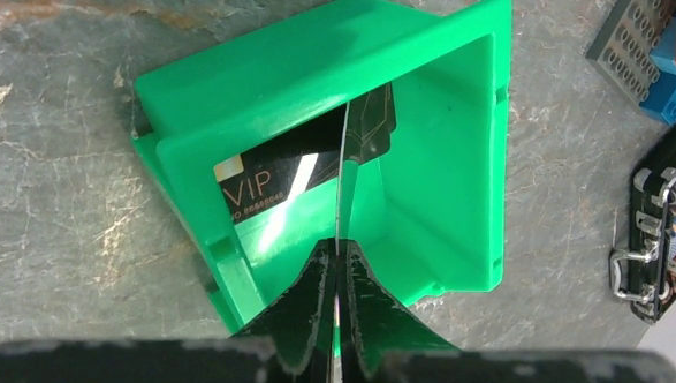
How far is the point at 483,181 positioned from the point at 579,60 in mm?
195

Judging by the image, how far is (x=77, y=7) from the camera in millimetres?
161

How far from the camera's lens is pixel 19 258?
0.186 metres

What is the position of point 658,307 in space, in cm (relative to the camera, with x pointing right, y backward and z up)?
(39.2, -60.1, -14.2)

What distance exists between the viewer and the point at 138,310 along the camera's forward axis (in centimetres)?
22.7

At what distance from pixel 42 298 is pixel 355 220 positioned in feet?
0.497

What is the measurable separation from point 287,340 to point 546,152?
1.104 feet

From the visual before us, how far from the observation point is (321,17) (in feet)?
0.642

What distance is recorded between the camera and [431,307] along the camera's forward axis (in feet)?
1.220

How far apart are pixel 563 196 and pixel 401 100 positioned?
0.255 metres

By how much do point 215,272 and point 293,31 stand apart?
9.7 cm

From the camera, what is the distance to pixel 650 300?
0.583 metres

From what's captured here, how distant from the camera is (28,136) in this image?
0.170 m

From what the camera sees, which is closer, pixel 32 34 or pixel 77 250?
pixel 32 34

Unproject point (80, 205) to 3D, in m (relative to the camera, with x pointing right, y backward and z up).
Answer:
(-0.098, -0.190, -0.005)

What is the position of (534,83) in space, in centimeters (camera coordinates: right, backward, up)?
(12.8, -32.0, 7.0)

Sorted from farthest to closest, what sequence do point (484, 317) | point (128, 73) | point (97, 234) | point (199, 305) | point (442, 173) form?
point (484, 317), point (199, 305), point (442, 173), point (97, 234), point (128, 73)

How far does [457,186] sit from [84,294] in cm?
16.4

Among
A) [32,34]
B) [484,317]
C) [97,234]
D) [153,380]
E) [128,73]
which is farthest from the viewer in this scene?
[484,317]

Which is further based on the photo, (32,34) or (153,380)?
(32,34)

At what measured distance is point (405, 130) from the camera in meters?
0.231

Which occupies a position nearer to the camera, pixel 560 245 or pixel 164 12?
pixel 164 12

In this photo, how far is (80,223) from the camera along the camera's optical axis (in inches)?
7.61
